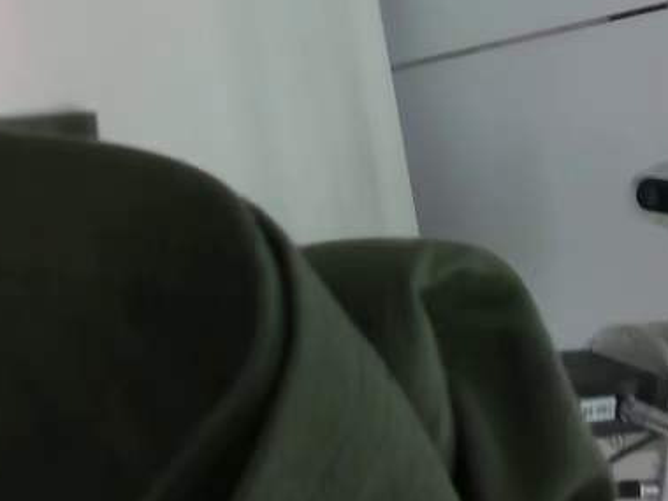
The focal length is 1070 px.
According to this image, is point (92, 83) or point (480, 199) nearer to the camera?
point (92, 83)

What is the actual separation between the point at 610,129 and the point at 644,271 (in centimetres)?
10.7

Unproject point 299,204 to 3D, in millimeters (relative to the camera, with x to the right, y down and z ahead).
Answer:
(-20, -27, 625)

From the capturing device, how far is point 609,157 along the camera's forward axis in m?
0.793

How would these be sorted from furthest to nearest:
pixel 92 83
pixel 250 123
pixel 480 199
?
pixel 480 199 > pixel 250 123 > pixel 92 83

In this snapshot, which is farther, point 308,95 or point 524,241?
point 524,241

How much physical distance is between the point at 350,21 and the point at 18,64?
386 millimetres

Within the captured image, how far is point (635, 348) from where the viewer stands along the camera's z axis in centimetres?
52.1

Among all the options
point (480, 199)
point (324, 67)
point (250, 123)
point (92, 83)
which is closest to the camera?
point (92, 83)

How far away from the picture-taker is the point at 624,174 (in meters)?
0.791

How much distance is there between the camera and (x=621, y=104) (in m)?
0.784

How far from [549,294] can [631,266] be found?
6.5cm

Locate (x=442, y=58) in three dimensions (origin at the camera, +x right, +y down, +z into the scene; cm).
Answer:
(8.4, -14.9, 82.6)

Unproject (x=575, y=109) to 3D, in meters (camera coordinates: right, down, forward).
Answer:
(0.178, -0.104, 0.796)

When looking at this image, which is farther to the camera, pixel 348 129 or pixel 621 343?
pixel 348 129

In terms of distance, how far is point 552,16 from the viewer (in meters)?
0.791

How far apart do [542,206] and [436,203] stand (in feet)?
0.269

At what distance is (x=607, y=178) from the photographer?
2.612 feet

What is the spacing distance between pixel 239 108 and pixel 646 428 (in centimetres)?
25.9

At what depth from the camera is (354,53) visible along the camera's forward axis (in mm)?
748

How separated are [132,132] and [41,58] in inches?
2.55

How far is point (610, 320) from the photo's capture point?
2.668 feet

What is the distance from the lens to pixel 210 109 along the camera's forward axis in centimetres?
54.0
